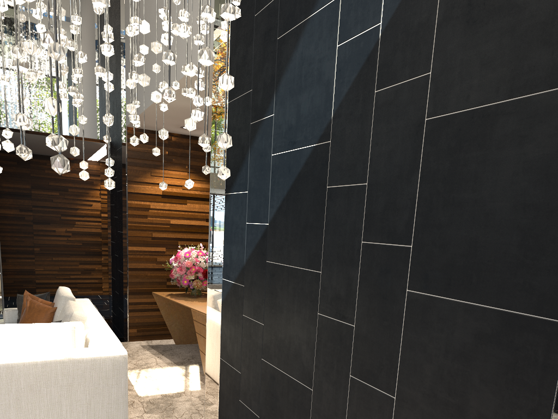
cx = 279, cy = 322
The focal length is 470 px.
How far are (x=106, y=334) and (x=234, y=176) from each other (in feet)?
6.25

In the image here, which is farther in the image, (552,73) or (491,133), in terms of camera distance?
(491,133)

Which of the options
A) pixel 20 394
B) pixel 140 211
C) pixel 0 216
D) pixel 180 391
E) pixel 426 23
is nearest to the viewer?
pixel 426 23

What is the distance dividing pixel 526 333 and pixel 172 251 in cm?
575

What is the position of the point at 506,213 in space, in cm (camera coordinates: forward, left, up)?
(128, -62, 30)

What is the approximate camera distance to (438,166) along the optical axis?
4.88ft

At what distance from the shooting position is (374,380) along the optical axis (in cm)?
182

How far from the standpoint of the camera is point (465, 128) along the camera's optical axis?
54.7 inches

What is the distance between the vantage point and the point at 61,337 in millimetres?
3514

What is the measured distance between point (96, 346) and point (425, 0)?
3.13 meters

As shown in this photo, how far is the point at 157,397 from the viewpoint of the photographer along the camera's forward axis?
4.50 metres

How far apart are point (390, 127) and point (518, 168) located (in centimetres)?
56

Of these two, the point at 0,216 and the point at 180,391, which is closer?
the point at 180,391

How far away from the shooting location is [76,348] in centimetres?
355

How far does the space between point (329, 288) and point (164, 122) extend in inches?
174

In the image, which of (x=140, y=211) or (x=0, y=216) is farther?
(x=0, y=216)

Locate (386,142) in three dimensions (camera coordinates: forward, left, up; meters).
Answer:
(1.69, -0.39, 0.65)

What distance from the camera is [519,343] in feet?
4.15

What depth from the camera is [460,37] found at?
1.39m

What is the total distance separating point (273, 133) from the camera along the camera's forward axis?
2.45m

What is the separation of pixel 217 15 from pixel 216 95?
49cm

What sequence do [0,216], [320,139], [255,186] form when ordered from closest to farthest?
1. [320,139]
2. [255,186]
3. [0,216]

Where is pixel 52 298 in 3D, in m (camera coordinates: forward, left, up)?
(9.51, 4.59, 0.48)
